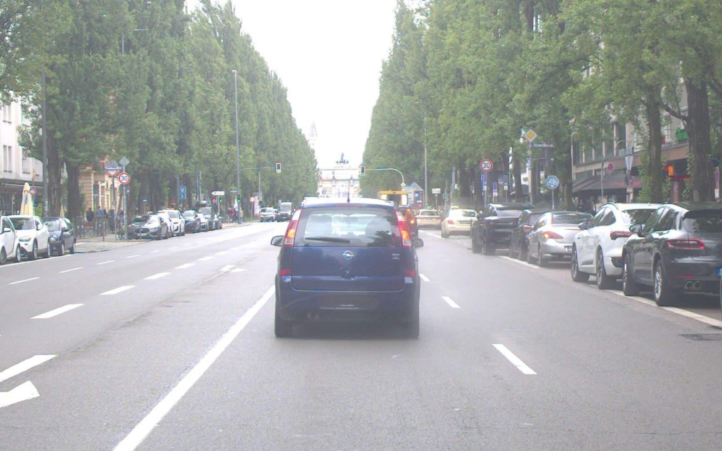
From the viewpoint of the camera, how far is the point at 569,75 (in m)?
54.0

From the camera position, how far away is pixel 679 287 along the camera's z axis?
23623 millimetres

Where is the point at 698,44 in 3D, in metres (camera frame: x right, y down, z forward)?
(8.44, -4.49, 39.17)

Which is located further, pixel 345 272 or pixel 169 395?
pixel 345 272

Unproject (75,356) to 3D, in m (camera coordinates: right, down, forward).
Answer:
(-2.82, 1.29, 15.46)

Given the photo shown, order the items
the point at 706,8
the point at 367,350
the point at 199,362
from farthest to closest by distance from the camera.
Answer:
the point at 706,8
the point at 367,350
the point at 199,362

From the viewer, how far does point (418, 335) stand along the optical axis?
17.3m

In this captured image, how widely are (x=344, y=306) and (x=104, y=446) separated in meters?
7.44

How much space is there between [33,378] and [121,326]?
230 inches

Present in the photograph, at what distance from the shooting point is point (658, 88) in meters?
47.4

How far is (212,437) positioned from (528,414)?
2575 millimetres

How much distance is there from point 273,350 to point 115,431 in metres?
6.05

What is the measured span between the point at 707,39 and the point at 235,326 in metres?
22.0

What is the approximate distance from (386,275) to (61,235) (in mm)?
38967

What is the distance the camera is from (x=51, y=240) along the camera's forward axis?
2054 inches

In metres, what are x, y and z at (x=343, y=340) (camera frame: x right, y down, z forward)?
(-0.20, 1.31, 17.82)

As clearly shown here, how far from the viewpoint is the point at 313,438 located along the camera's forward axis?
33.9 ft

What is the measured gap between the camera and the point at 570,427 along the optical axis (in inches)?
427

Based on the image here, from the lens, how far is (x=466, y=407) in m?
11.9

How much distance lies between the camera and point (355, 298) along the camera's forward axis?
666 inches

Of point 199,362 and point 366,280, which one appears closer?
point 199,362

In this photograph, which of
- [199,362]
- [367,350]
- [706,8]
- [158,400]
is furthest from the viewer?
[706,8]

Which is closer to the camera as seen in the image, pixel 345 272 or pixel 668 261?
pixel 345 272
